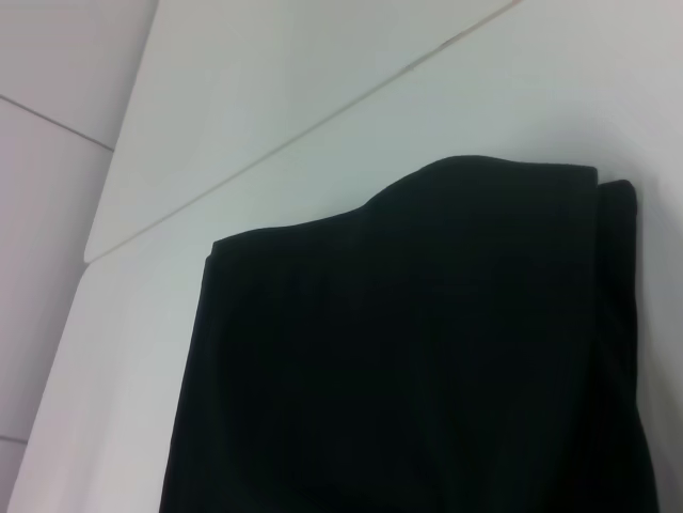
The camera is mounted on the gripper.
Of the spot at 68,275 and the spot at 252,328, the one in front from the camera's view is the spot at 252,328.
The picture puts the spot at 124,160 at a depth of 808 millimetres.
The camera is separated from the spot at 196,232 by 558 millimetres.
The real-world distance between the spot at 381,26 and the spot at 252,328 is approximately 240 millimetres.
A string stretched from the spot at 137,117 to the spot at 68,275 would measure 219 millimetres.
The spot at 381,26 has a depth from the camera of 442 millimetres.
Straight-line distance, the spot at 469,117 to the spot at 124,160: 583 millimetres.
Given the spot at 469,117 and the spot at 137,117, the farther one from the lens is the spot at 137,117.
